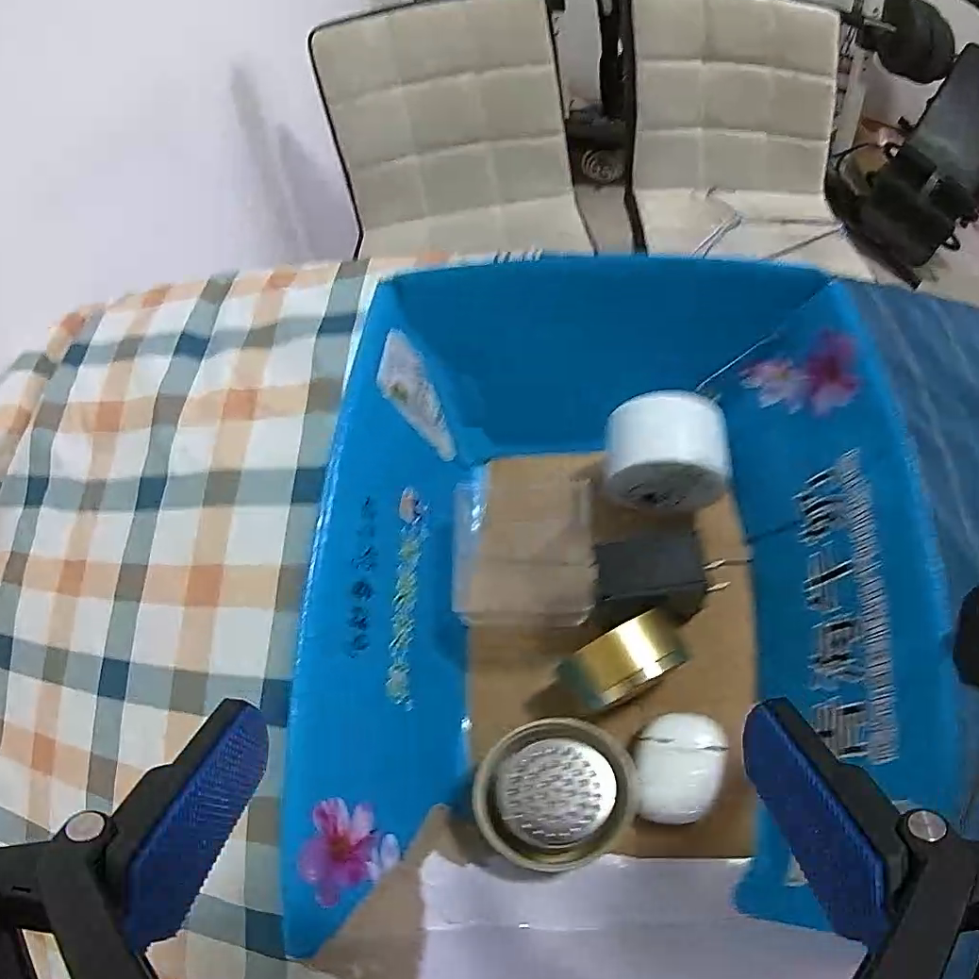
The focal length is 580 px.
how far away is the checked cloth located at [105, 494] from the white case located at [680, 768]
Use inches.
18.1 in
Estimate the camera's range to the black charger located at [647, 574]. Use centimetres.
26.5 cm
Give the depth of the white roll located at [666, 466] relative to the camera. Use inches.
10.8 in
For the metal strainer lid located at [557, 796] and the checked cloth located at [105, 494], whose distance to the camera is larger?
the checked cloth
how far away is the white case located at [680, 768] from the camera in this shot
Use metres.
0.251 m
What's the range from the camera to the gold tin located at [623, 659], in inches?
9.8 in
